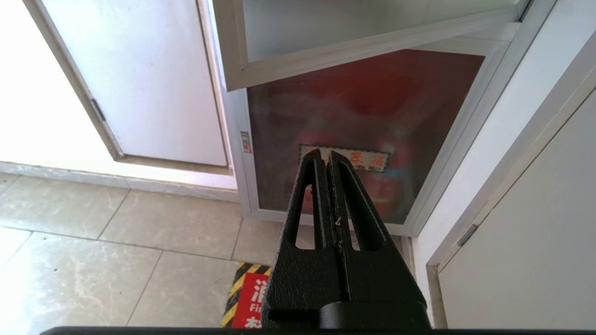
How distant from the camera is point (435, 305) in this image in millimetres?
962

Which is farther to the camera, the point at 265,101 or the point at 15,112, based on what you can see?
the point at 15,112

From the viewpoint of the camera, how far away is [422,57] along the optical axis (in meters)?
0.691

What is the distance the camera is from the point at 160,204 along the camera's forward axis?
146.4 cm

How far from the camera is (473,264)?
0.798 meters

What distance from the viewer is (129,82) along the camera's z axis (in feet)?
3.643

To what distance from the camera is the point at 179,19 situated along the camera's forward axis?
0.923 m

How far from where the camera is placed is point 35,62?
3.481ft

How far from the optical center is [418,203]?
1044 millimetres

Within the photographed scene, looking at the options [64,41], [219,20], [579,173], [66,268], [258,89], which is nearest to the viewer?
[219,20]

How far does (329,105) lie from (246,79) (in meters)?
0.442

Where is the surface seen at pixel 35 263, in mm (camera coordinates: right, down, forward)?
(-1092, 399, 1233)

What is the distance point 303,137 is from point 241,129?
0.187m

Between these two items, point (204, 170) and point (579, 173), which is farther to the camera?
point (204, 170)

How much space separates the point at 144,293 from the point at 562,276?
1277mm

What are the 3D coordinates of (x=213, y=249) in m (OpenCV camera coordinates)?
(-0.377, 0.357, 1.316)

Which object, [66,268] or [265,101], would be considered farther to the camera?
[66,268]

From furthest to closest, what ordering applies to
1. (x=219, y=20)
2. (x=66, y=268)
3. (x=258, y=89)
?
(x=66, y=268)
(x=258, y=89)
(x=219, y=20)

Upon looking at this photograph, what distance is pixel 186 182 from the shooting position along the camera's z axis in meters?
1.444

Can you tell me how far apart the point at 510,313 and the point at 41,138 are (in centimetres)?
181.2

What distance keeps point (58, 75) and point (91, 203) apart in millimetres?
633

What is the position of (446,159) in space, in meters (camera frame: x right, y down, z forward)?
(0.433, -0.022, 0.891)

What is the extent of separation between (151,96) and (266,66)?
2.990 ft
